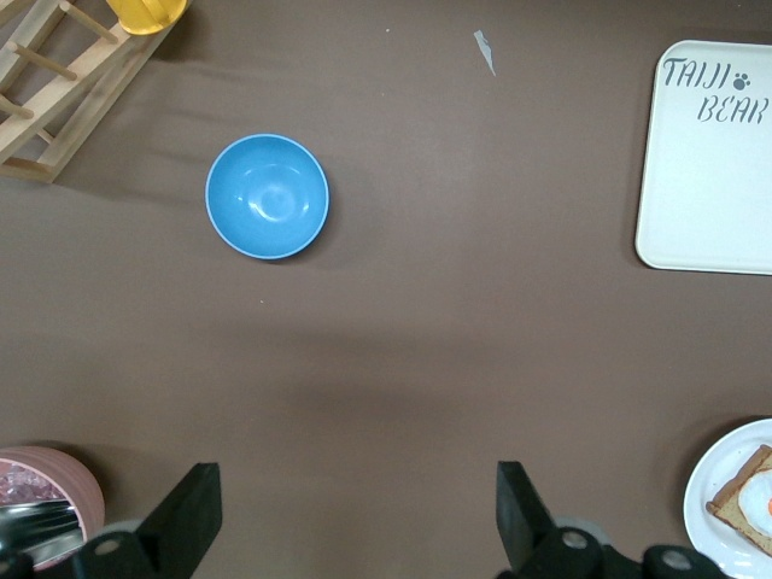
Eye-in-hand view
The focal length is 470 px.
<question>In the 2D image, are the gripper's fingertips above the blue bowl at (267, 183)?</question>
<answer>no</answer>
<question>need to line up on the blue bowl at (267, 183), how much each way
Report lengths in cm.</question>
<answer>13.3 centimetres to the left and 15.7 centimetres up</answer>
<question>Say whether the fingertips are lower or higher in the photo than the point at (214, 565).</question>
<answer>higher</answer>
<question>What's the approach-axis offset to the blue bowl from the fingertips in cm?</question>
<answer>39.2 centimetres</answer>
